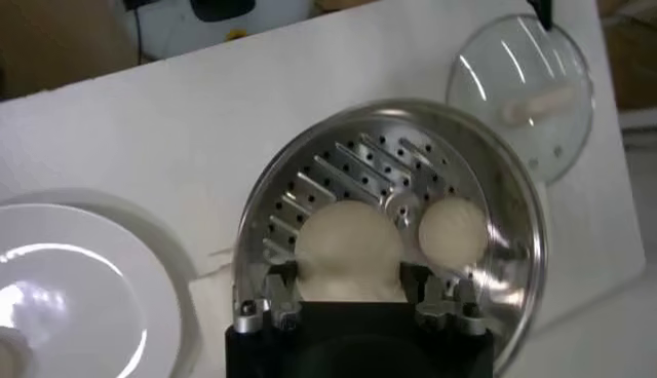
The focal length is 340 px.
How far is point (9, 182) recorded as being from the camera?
40.5 centimetres

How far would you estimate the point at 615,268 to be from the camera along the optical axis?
62.3 centimetres

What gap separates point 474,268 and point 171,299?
0.384 m

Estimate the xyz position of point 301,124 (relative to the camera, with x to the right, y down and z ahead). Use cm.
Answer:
(-4.4, -9.3, 48.0)

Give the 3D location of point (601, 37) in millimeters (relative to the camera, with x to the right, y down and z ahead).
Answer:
(468, -266, 580)

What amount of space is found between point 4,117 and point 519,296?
24.17 inches

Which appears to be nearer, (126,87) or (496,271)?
(496,271)

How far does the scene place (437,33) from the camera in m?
0.516

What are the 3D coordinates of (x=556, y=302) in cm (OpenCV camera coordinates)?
(40.4, 20.1, 59.9)

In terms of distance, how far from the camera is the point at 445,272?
0.375 m

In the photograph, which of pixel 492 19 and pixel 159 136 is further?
pixel 492 19

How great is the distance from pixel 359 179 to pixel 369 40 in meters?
0.253

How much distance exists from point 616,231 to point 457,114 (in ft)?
1.780

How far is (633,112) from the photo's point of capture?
3.713 ft

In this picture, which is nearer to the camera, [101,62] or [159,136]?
[159,136]

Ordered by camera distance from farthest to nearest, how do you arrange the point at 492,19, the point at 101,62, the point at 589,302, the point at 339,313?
the point at 101,62 → the point at 589,302 → the point at 492,19 → the point at 339,313

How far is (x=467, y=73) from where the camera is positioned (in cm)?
52.8

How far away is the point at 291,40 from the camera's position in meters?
0.470

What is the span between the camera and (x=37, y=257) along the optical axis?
0.414 m

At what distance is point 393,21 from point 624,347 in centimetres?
60.2

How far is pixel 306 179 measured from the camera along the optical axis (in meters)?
0.339

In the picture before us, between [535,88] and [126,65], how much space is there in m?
1.049

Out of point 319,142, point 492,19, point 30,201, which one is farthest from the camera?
point 492,19
